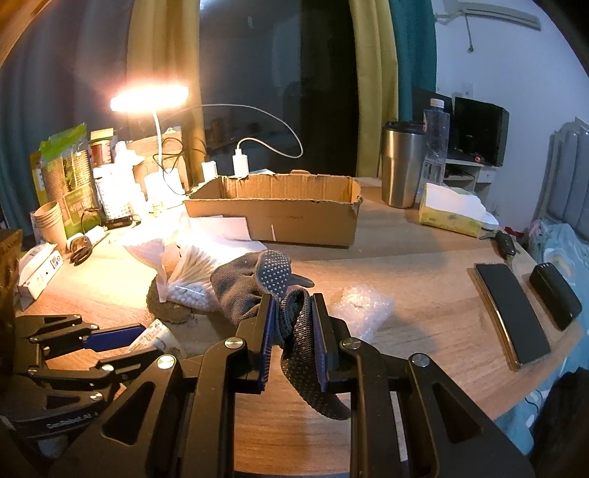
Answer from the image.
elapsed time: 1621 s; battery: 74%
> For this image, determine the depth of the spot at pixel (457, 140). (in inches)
49.2
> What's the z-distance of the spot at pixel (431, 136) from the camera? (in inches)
15.1
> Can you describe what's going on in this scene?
A black gripper reaches over a cluttered wooden table, with a grey dotted piece of fabric at its jaws. Around it are a lit lamp, an open cardboard box, a metal tumbler, a clear bottle and a dark phone-like slab. Curtains hang by a dark window behind the table.
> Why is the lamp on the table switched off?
It isn't; the lamp is on.
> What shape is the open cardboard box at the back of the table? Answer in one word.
Rectangular
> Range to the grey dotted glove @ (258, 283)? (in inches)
5.8
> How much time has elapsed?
The elapsed time is 1621 seconds.
